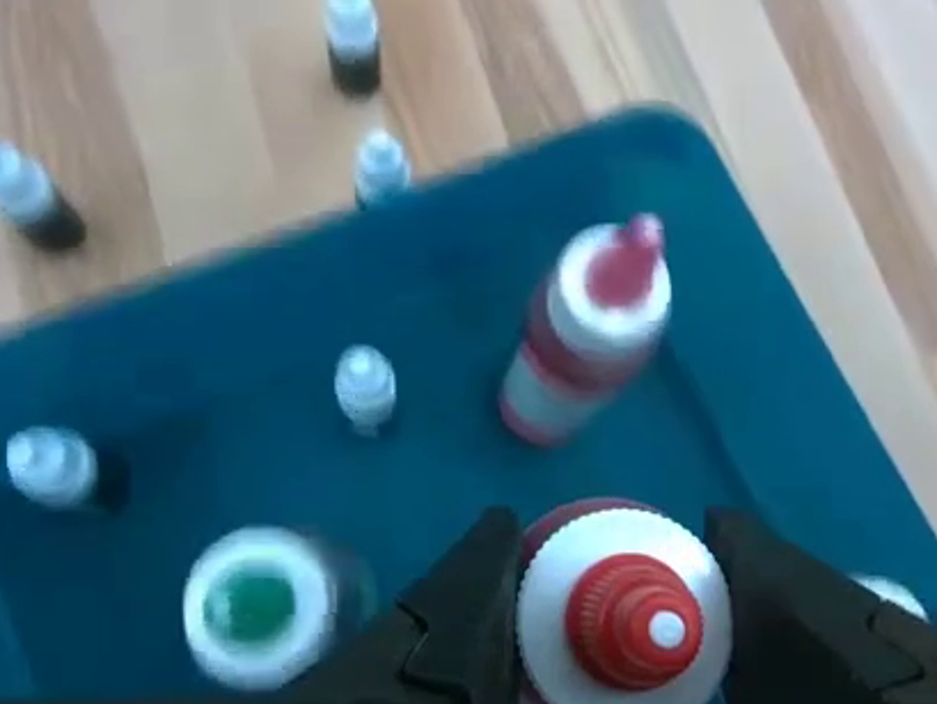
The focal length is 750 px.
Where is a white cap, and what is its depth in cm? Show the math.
Position in the image: (46, 452)
Edges: (8, 467), (97, 467)
Size in pixels = 97 - 8 = 89 px
True size ≈ 2.2 cm
Distance from the camera = focal length * true size / size in pixels = 750 * 2.2 / 89 = 18.5 cm
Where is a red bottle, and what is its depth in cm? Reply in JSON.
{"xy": [601, 303], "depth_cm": 16.8}
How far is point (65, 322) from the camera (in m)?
0.18
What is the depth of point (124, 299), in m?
0.18
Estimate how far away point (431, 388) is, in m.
0.26
